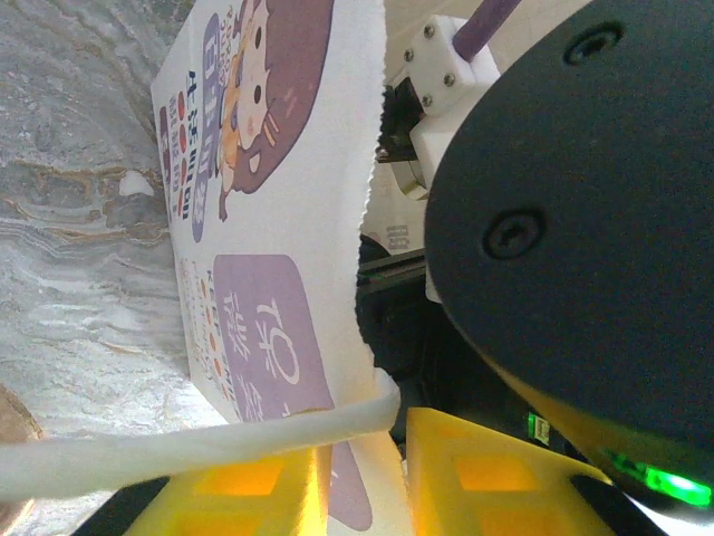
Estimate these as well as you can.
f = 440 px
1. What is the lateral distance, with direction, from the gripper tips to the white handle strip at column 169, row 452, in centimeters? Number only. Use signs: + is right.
-3
